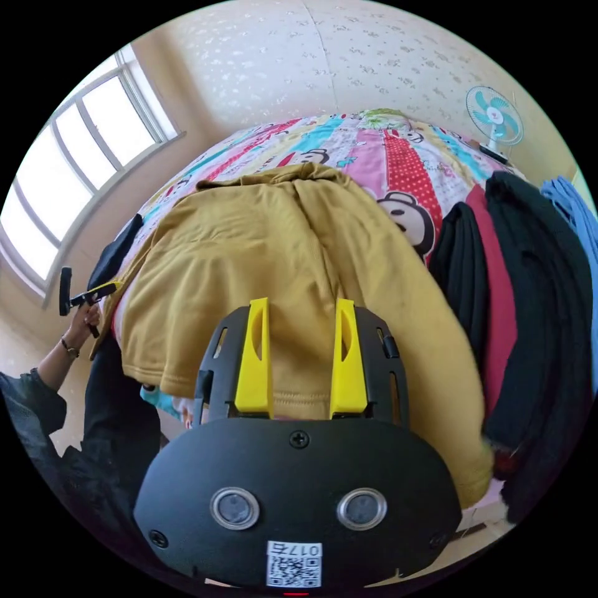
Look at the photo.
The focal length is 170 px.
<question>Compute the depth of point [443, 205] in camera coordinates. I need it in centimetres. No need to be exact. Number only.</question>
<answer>24</answer>
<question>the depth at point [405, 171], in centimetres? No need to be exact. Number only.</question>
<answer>31</answer>
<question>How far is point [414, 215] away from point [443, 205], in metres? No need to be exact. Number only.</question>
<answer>0.09</answer>
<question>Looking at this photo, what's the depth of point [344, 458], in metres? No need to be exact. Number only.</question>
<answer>0.04</answer>
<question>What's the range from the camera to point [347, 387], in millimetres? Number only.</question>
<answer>66</answer>
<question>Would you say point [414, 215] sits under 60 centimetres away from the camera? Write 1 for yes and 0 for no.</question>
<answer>1</answer>
